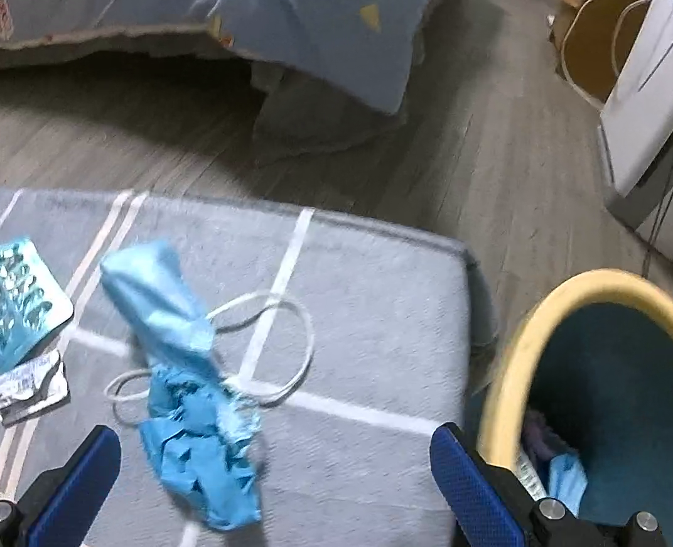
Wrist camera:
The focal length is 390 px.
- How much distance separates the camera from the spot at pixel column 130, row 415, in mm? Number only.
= 173
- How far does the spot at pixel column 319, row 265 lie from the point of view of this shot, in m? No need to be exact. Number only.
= 0.23
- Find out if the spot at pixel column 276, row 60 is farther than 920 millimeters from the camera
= Nope.
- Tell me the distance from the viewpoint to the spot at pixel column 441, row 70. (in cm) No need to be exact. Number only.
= 85
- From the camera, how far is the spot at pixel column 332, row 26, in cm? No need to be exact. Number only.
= 39
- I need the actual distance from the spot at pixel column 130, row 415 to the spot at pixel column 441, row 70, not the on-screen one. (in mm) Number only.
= 979
